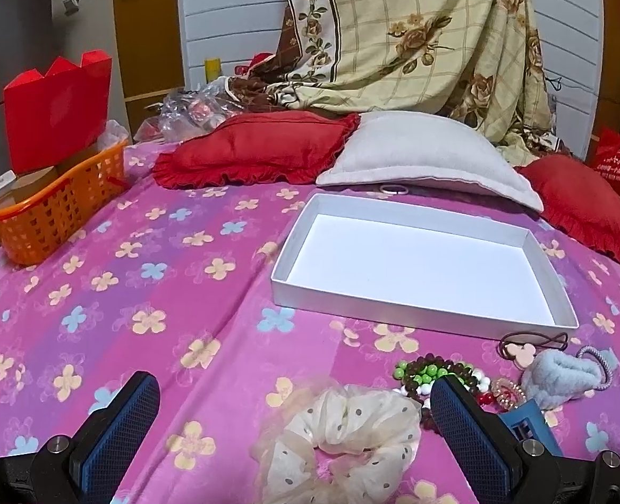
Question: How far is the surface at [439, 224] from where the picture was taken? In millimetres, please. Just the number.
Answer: 454

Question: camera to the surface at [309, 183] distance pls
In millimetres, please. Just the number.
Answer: 589

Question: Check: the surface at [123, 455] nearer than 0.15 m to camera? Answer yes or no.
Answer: yes

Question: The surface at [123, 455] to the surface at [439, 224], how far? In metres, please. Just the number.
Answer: 0.466

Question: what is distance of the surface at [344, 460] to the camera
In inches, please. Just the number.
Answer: 7.3

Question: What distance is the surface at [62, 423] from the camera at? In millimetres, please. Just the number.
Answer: 198

